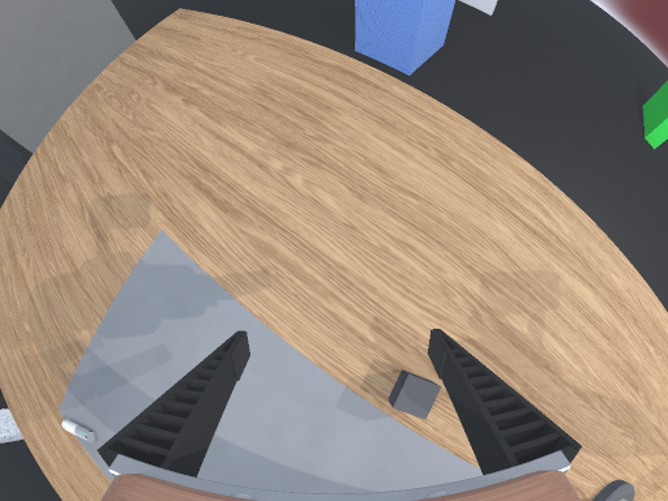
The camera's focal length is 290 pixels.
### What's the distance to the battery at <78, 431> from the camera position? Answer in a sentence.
That's 19 cm.

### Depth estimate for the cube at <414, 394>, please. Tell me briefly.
19 cm, roughly.

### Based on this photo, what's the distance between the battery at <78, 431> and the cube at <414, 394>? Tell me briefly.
35 cm or so.

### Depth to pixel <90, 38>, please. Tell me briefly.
About 49 cm from the camera.

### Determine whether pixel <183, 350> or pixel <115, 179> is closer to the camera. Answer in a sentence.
It looks like pixel <183, 350> is nearer.

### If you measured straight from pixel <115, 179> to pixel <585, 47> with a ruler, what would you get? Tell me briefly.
Around 266 cm, point to point.

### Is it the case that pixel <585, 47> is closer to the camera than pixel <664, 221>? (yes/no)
no

